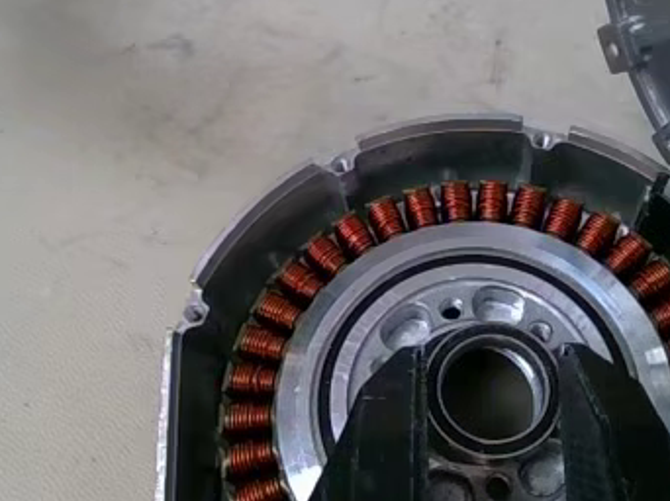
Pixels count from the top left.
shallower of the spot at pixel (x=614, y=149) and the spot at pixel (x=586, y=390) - The spot at pixel (x=586, y=390).
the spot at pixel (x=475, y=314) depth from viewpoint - 11.3 cm.
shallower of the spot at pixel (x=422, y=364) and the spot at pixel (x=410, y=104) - The spot at pixel (x=422, y=364).
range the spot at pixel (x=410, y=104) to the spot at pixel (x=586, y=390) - 9.1 cm.
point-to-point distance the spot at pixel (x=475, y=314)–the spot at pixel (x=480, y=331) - 0.6 cm.
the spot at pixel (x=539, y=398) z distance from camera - 10.1 cm.
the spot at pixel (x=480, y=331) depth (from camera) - 10.7 cm.
